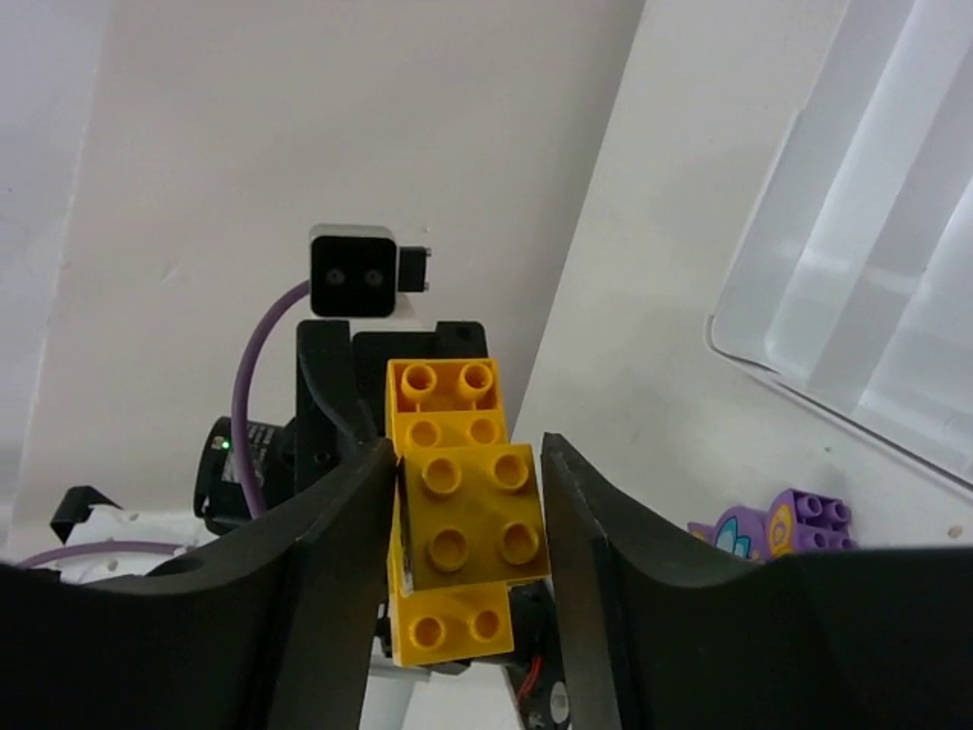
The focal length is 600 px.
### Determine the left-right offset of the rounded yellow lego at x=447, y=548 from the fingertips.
left 0.4 centimeters

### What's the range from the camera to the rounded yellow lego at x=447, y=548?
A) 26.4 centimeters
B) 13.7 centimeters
B

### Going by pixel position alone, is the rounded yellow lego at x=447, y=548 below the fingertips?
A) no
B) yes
B

